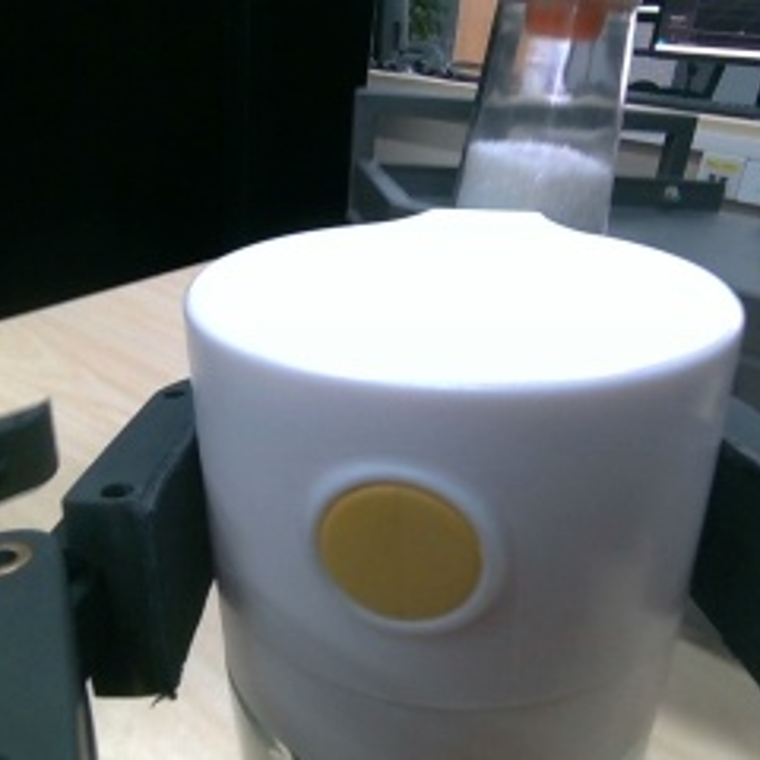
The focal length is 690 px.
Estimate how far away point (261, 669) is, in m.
0.080
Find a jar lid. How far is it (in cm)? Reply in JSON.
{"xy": [467, 394], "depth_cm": 5.7}
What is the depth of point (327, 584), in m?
0.068
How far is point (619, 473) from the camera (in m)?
0.062
